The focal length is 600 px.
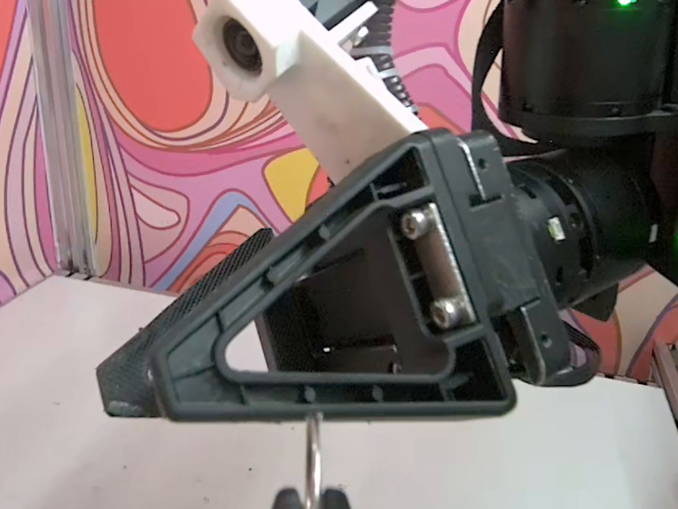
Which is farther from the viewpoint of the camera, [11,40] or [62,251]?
[62,251]

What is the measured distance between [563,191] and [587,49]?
0.048 meters

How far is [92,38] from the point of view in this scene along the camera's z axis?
0.722m

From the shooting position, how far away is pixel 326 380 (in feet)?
0.455

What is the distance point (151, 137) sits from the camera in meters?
0.747

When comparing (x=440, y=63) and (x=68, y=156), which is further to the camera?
(x=68, y=156)

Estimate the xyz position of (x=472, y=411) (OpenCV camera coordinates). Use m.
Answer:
(0.031, 0.033, 0.145)

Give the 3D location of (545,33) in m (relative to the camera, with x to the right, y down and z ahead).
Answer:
(0.074, -0.075, 0.213)

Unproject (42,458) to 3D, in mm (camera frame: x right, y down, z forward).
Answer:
(-240, 151, 485)

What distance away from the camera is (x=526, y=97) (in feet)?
0.742

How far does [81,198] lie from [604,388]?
67.2cm

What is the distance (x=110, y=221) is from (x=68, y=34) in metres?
0.240

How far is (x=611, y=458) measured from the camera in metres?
0.506

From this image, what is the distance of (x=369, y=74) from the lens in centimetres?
19.4

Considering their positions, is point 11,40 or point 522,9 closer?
point 522,9

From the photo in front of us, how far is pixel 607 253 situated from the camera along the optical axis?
22.6 cm

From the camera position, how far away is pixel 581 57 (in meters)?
0.208

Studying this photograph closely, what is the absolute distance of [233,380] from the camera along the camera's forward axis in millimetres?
133

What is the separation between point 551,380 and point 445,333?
0.041 m

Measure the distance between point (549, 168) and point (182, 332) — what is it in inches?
6.28

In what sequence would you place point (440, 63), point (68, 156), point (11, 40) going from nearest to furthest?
point (440, 63) → point (11, 40) → point (68, 156)

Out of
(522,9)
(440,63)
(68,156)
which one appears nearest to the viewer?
(522,9)

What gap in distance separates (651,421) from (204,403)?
1.719 ft
